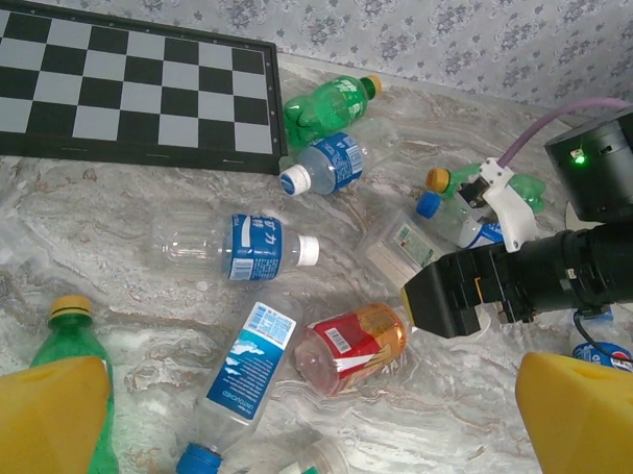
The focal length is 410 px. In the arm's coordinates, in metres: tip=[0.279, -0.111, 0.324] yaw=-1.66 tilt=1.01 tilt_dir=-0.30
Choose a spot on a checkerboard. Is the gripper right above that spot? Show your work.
Checkerboard: at (112, 78)
Going straight down, the gripper lands at: (203, 435)
Offset right in the image ≈ -0.142 m
Offset up in the image ≈ 0.339 m
Image right, in the arm's axes = (cos(yaw), sin(yaw)) = (cos(-1.66), sin(-1.66)) = (-0.089, -0.996)
Image up, in the arm's axes = (-sin(yaw), cos(yaw)) = (0.996, -0.089)
Move = offset right × image right + offset up × image up = -0.142 × (-0.089, -0.996) + 0.339 × (0.996, -0.089) = (0.350, 0.111) m
Target = tip + move = (0.279, -0.111) + (0.350, 0.111) = (0.629, 0.000) m
Length of the move = √(0.350² + 0.111²) = 0.367 m
Lined up (within 0.02 m)? 0.367 ≥ 0.02, so no
